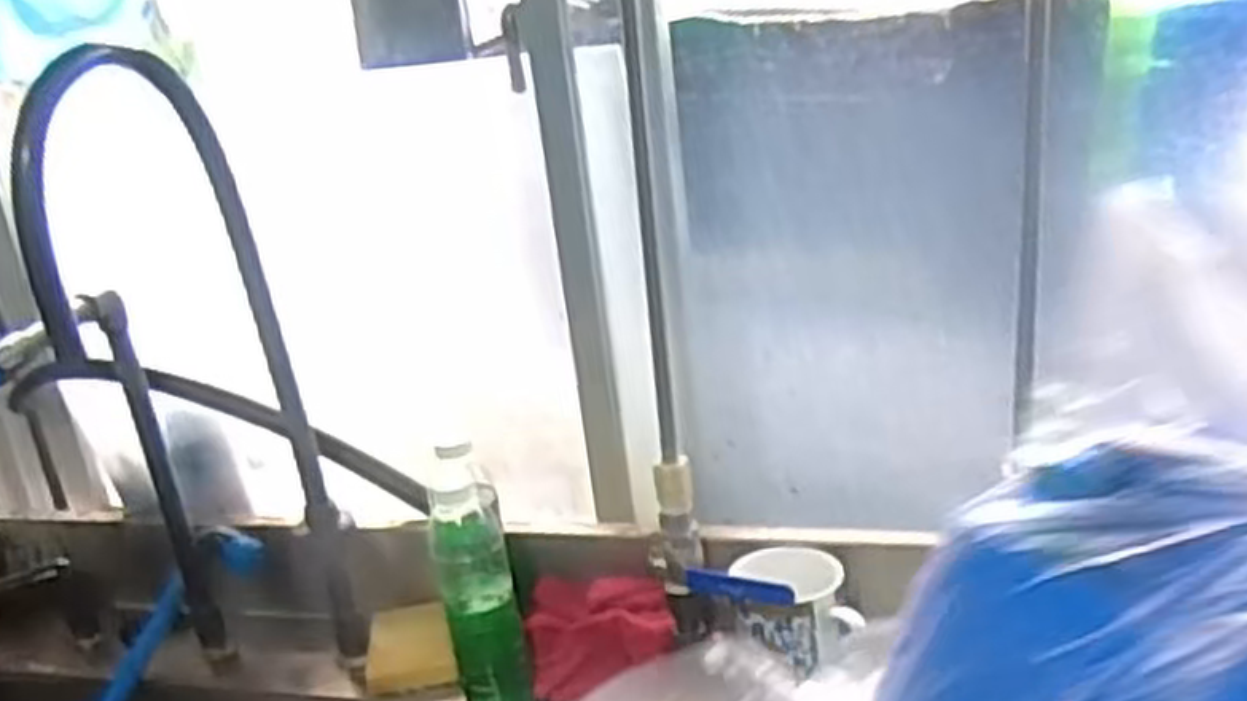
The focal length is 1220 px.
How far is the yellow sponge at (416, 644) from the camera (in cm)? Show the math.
Endpoints: (410, 604), (410, 696)
Real span ~ 8.1 cm
Apparent span = 696 - 604 = 92 px
Distance = focal length * real span / apparent span = 1220 * 8.1 / 92 = 107.4 cm
